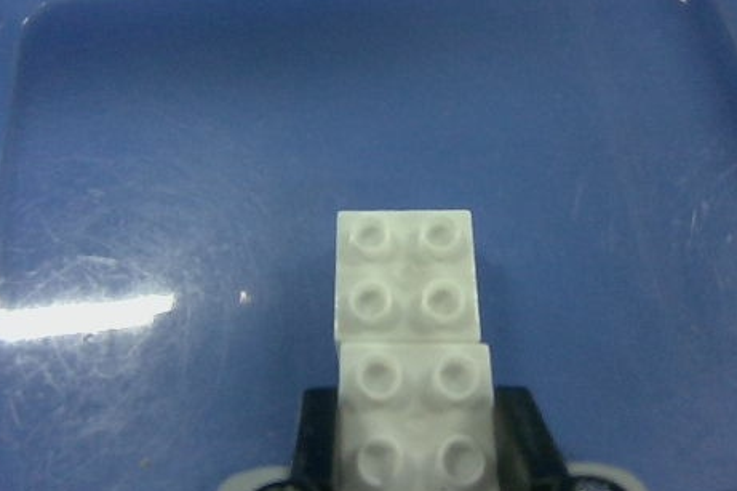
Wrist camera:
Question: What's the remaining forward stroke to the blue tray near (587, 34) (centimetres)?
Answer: 8.0cm

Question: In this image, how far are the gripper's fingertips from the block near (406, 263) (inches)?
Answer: 1.5in

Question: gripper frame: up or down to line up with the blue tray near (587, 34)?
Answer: up

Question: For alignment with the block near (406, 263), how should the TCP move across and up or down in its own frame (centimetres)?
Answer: left 0.1cm, then up 3.4cm

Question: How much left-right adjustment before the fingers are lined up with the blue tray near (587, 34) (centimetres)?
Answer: right 5.8cm

